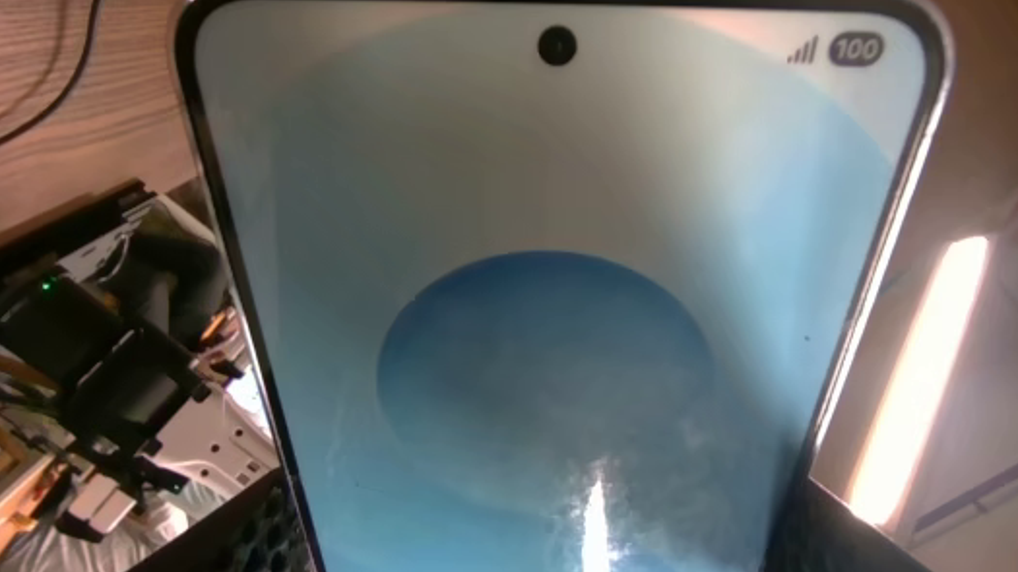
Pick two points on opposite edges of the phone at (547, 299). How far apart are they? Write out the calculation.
Actual size: about 7.3 cm
Edges: (239, 299), (869, 299)
Size in pixels = 869 - 239 = 630 px
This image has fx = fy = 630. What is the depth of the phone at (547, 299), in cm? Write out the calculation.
Depth = focal length * actual size / size in pixels = 630 * 7.3 / 630 = 7.3 cm
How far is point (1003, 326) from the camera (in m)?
2.123
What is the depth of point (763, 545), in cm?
9.0
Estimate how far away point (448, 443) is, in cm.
8.3
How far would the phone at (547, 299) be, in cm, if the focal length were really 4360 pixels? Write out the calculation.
Depth = focal length * actual size / size in pixels = 4360 * 7.3 / 630 = 50.5 cm
